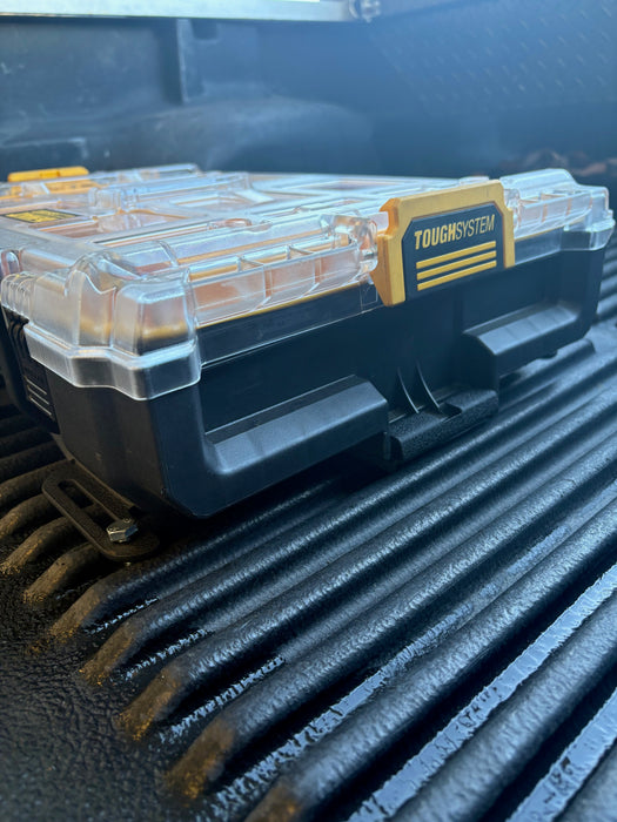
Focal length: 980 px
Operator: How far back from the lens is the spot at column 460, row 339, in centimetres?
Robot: 63 centimetres.
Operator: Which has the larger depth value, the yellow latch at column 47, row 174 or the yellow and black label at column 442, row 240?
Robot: The yellow latch.
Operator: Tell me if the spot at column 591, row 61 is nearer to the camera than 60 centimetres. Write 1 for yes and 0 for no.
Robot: 0
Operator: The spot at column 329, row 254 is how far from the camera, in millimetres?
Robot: 518 millimetres.
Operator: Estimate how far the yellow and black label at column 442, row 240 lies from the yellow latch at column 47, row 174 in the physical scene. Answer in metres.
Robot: 0.45 metres.
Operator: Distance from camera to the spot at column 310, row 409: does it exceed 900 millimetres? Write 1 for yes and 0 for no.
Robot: 0
